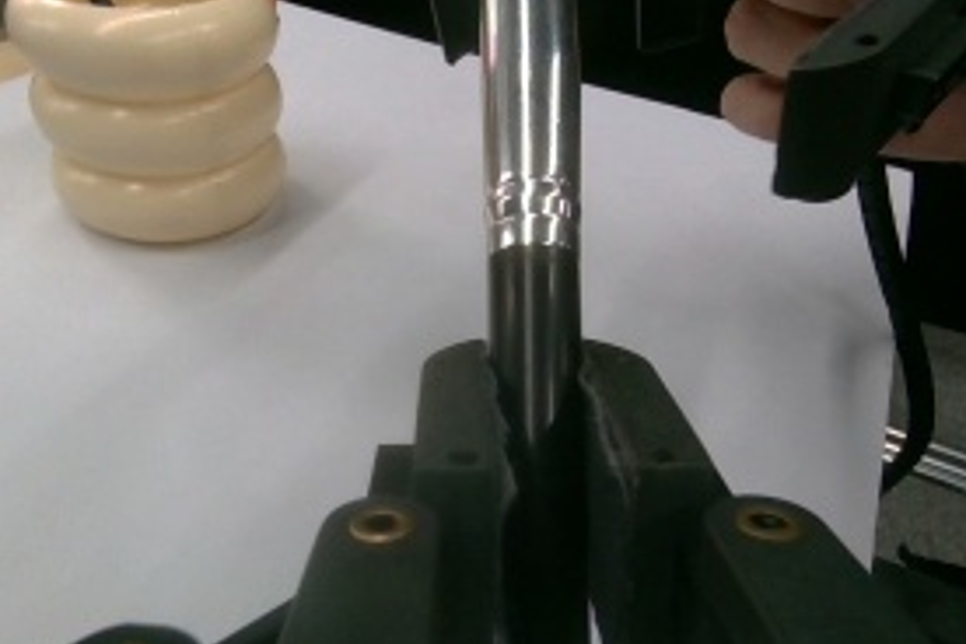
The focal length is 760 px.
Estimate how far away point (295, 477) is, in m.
0.25
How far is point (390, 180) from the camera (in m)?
0.40
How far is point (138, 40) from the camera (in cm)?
27.4
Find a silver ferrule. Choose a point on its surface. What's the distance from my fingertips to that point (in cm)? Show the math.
Where the fingertips would meet: at (523, 407), depth ≈ 11.4 cm
Silver ferrule: at (526, 22), depth ≈ 8.9 cm
Forward = object depth - fingertip depth = 8.9 - 11.4 = -2.5 cm
Right of the fingertips ≈ -0.2 cm
Down from the fingertips ≈ -4.7 cm
Straight-line distance = sqrt(forward^2 + right^2 + down^2) = sqrt((-2.5)^2 + (-0.2)^2 + (-4.7)^2) = 5.3 cm
